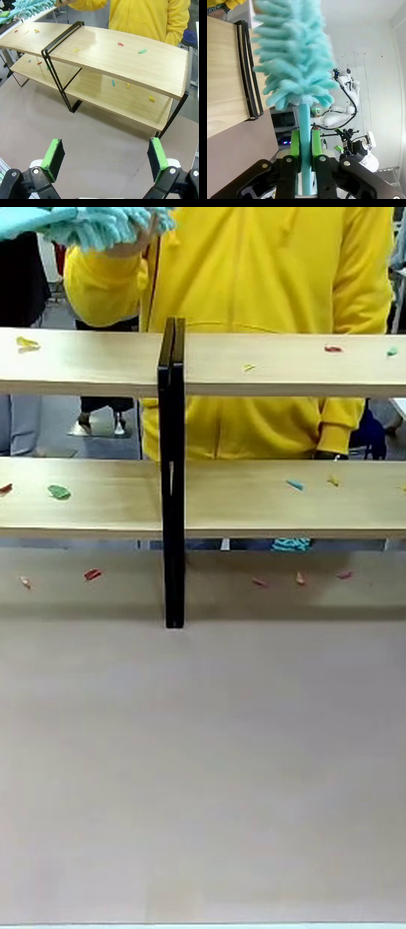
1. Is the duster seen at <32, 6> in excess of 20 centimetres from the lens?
yes
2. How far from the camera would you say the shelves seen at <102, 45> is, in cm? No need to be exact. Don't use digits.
forty-four centimetres
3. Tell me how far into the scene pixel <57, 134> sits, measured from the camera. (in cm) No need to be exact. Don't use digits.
sixty-five centimetres
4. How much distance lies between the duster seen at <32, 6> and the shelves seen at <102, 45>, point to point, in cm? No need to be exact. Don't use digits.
twenty-six centimetres
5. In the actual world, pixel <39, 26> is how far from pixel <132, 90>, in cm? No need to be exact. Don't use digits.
forty-nine centimetres
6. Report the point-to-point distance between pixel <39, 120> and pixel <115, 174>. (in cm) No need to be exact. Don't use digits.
forty-four centimetres
